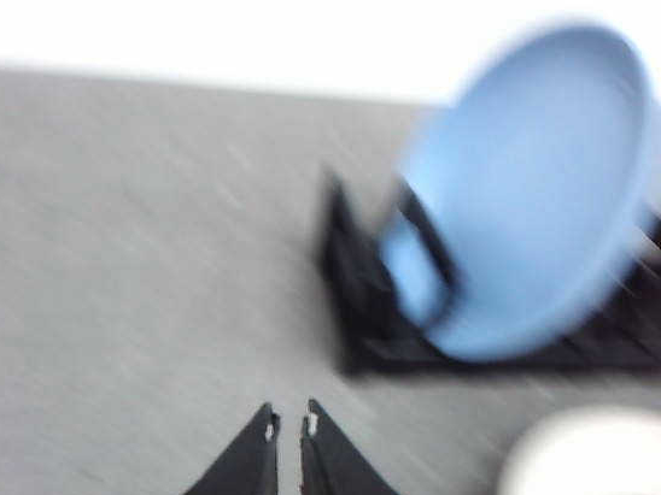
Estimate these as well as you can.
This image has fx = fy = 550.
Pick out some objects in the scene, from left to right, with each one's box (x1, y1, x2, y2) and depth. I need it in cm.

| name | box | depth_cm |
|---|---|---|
| black dish rack | [317, 173, 661, 375] | 35.7 |
| blue plate | [380, 25, 657, 361] | 33.8 |

